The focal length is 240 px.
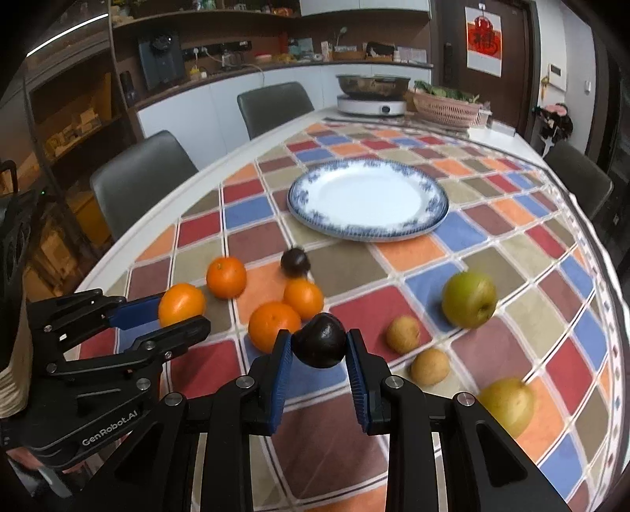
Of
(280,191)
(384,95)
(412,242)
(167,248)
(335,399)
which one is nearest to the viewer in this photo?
(335,399)

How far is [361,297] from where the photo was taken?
21.1 cm

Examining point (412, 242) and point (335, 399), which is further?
point (412, 242)

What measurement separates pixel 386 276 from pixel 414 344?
80mm

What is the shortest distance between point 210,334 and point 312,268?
0.383ft

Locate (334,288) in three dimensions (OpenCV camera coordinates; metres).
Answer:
(0.014, 0.015, 0.221)

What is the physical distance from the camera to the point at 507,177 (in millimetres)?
362

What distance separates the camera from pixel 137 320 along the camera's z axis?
5.21 inches

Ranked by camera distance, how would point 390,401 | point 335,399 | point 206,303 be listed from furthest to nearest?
point 206,303 → point 335,399 → point 390,401

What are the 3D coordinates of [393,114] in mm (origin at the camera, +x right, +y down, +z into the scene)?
(239, -507, 637)

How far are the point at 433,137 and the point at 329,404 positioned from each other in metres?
0.64

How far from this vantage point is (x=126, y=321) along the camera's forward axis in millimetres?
124

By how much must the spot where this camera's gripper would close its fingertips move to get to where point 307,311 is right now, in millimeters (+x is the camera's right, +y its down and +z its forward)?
(-10, -6, 56)

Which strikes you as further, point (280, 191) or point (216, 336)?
point (280, 191)

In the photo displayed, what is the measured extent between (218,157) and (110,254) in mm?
907

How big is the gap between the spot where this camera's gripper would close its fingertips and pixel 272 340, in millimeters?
48

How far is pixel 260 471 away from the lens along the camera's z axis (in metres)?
0.12

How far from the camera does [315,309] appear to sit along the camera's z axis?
0.19 m

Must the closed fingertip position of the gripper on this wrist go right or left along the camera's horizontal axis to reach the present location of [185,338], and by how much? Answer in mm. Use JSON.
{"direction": "left", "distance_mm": 76}

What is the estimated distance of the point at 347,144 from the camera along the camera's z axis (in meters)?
0.48

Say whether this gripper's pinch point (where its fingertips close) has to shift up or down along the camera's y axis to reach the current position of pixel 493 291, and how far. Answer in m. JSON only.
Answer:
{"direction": "up", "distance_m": 0.021}

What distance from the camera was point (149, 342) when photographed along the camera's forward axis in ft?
0.32

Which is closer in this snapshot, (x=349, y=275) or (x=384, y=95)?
(x=349, y=275)

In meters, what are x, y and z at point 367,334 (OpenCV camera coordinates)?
(0.039, 0.050, 0.186)

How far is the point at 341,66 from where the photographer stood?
1.39 meters

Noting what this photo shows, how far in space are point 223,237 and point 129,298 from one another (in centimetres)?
14.9

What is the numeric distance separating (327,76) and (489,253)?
199.4 centimetres
